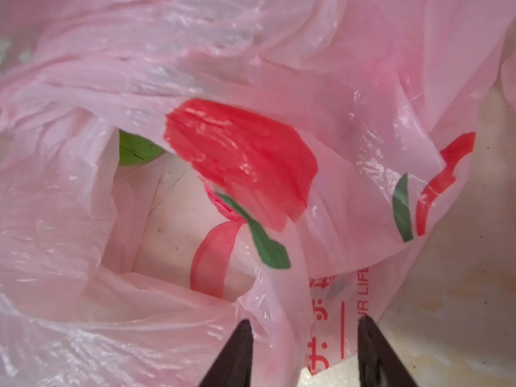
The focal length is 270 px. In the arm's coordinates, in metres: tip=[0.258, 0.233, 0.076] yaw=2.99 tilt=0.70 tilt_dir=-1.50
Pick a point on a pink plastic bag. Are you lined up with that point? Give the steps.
Pink plastic bag: at (25, 261)
Going straight down, the gripper lands at: (317, 305)
Offset right in the image ~ -0.110 m
Offset up in the image ~ 0.026 m
Image right, in the arm's axes = (cos(yaw), sin(yaw)) = (cos(2.99), sin(2.99)) = (-0.989, 0.151)
Image up, in the arm's axes = (-sin(yaw), cos(yaw)) = (-0.151, -0.989)
Move = offset right * image right + offset up * image up = -0.110 * (-0.989, 0.151) + 0.026 * (-0.151, -0.989) = (0.105, -0.042) m
New position = tip + move = (0.258, 0.233) + (0.105, -0.042) = (0.363, 0.191) m
Length of the move = sqrt(0.105**2 + (-0.042)**2) = 0.113 m
Lined up (within 0.02 m)? 0.113 >= 0.02, so no
